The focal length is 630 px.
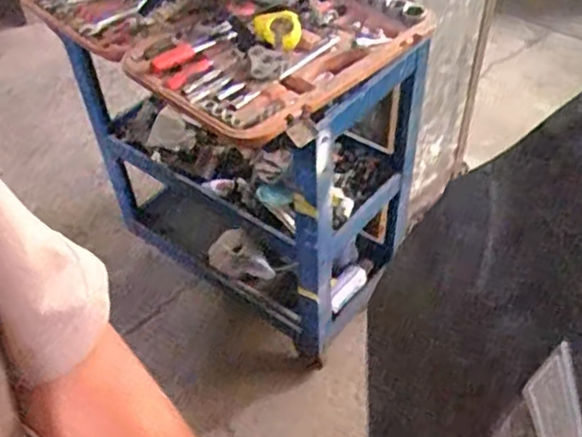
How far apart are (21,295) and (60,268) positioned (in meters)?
0.026

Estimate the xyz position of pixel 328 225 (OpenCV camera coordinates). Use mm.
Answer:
(70, 13, 1184)

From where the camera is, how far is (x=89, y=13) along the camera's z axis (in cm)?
119.2

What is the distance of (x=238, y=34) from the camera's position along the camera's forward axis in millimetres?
1136

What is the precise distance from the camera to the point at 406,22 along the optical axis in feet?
3.766

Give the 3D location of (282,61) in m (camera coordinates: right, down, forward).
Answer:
(-0.014, -0.262, 1.056)

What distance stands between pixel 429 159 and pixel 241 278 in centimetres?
67.0

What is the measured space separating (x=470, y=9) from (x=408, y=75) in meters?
0.426

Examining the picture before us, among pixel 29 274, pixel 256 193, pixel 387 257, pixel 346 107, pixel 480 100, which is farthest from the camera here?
pixel 480 100

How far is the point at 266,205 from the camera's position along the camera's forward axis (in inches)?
52.92

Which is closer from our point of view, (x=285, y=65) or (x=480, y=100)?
(x=285, y=65)

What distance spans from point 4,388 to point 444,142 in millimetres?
1633

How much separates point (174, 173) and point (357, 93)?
57.3cm

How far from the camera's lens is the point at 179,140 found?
1525 millimetres

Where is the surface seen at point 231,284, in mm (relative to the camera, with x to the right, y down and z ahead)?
(-154, 169, 1629)

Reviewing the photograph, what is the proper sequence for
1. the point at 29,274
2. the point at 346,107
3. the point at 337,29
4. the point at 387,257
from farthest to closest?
1. the point at 387,257
2. the point at 337,29
3. the point at 346,107
4. the point at 29,274

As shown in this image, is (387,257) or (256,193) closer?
(256,193)

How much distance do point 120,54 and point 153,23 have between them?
84 mm

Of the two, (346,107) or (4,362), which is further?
(346,107)

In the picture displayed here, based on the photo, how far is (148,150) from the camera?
1517mm

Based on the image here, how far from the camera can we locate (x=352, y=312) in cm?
155.1

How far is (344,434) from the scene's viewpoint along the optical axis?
1.593 m

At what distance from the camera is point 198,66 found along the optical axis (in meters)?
1.102
